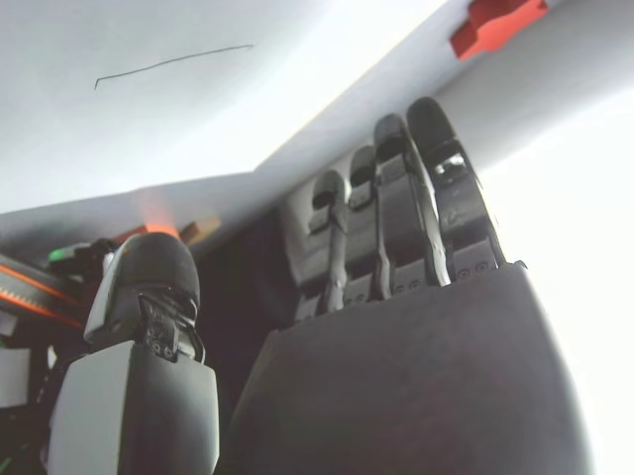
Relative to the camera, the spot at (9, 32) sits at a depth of 3.4 inches.
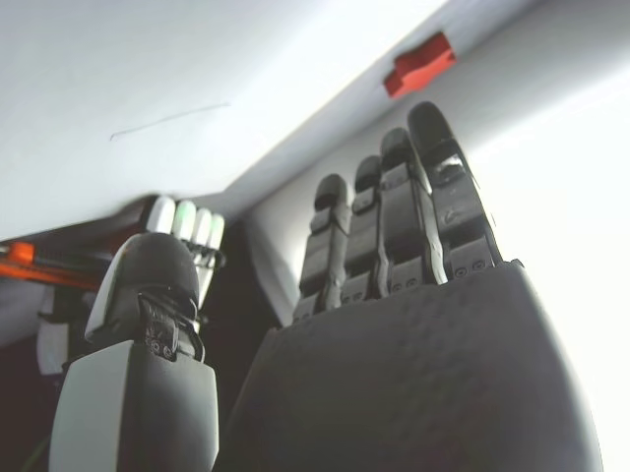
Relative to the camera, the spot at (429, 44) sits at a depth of 10.4 inches.
